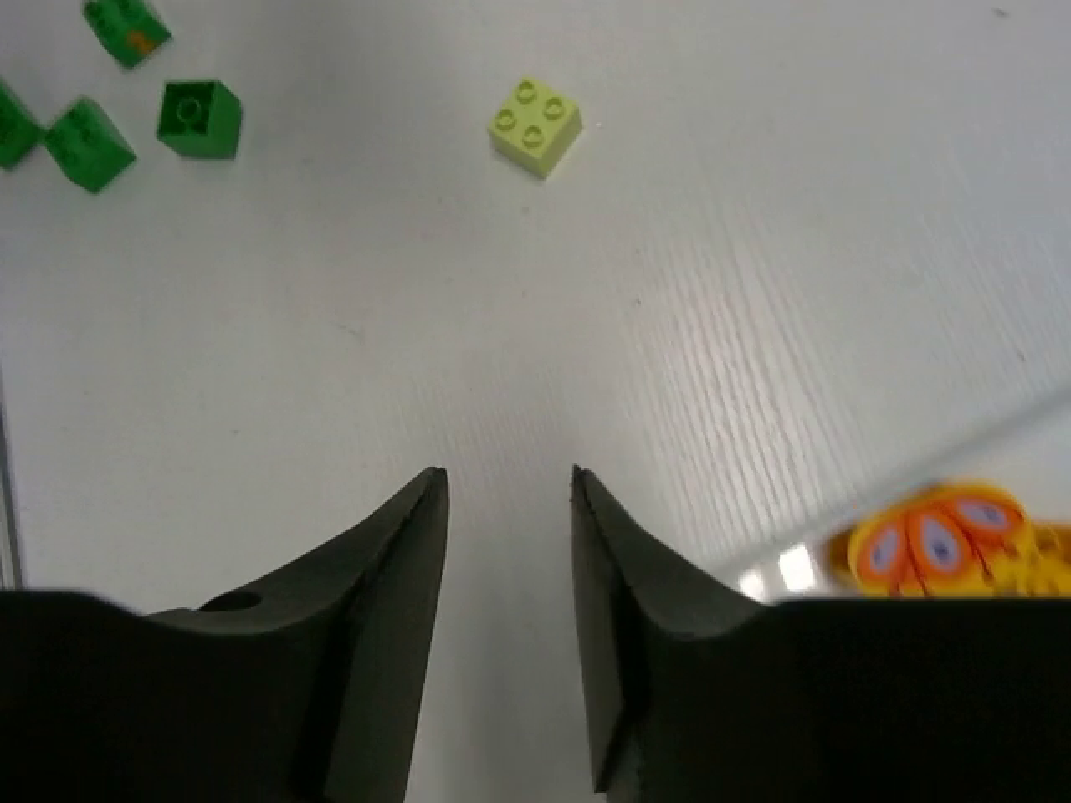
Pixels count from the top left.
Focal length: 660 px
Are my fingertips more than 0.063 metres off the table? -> yes
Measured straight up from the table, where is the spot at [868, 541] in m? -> 0.033
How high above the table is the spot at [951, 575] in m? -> 0.033
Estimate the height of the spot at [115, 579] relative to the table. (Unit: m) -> 0.000
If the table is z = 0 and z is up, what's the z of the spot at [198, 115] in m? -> 0.020
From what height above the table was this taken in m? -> 0.292
